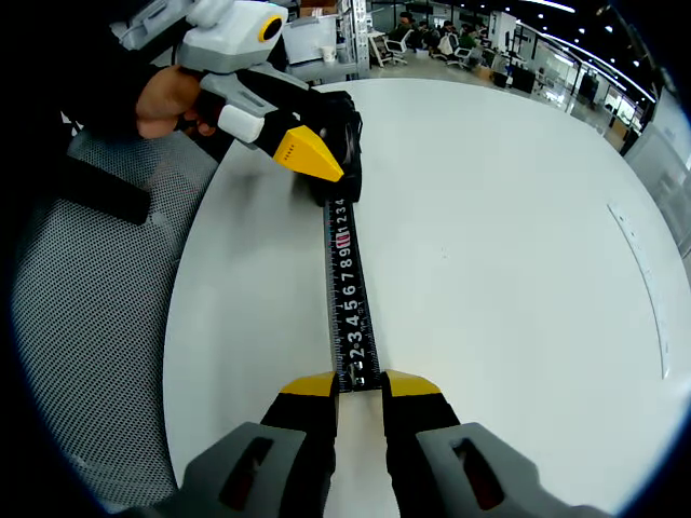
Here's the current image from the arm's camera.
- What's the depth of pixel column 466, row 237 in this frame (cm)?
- Its depth is about 16.7 centimeters.
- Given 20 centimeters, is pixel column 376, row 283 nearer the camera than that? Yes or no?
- Yes.
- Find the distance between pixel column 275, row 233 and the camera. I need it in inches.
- 7.3 inches from the camera.
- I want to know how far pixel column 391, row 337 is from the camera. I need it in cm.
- Approximately 13.6 centimeters.
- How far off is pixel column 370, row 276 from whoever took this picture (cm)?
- Somewhere near 15.8 centimeters.
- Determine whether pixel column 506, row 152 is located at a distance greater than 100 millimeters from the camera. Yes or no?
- Yes.
